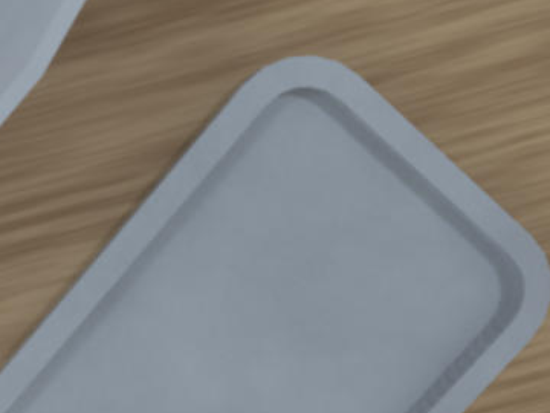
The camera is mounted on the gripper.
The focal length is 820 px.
- Depth to the tray @ <240, 361>, please. Use centimeters. Digits only.
= 21.2
- I want to know how far pixel <231, 407> is from the camera. Use centimeters. Digits only.
= 21.4
- depth from camera for pixel <168, 97>
Use centimeters. Digits only.
= 20.3
- Say how far pixel <191, 239> is from the tray @ <240, 361>. Use centimeters. Digits only.
= 3.5
- Pixel <168, 97> to pixel <231, 407>, how far in centimeters? Digits only.
= 8.2
